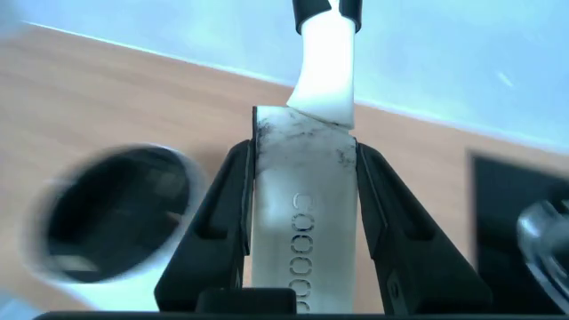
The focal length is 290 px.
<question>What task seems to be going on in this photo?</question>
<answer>A gripper seems to be holding or moving a pale, flat tool with a row of oval marks on it.</answer>
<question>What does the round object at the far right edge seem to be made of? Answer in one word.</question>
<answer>Metal</answer>
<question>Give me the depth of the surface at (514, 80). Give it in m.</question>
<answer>~0.563 m.</answer>
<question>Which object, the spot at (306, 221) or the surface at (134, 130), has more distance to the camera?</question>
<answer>The surface at (134, 130).</answer>
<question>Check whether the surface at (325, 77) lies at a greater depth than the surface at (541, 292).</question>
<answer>No.</answer>
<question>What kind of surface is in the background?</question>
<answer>It is a light brown, countertop-like surface.</answer>
